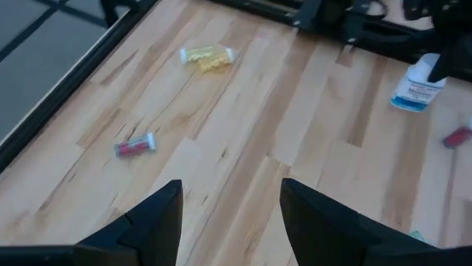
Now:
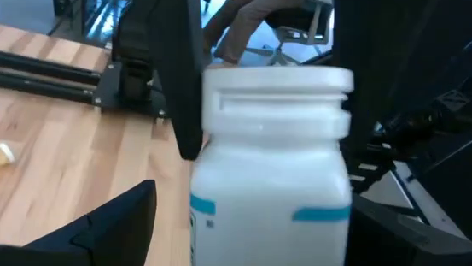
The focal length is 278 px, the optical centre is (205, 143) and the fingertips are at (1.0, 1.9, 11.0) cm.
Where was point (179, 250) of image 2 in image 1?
[333, 160]
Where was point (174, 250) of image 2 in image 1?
[330, 158]
